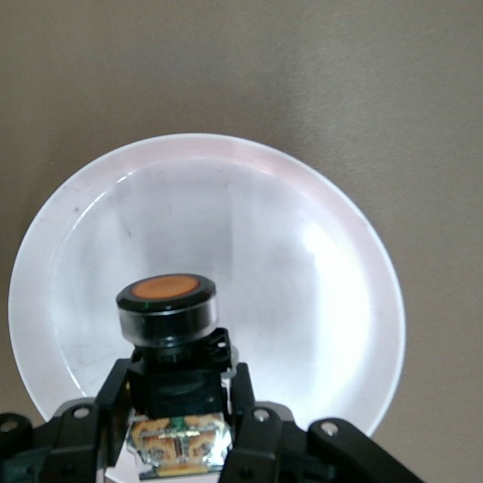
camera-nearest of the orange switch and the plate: the orange switch
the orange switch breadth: 3.3 cm
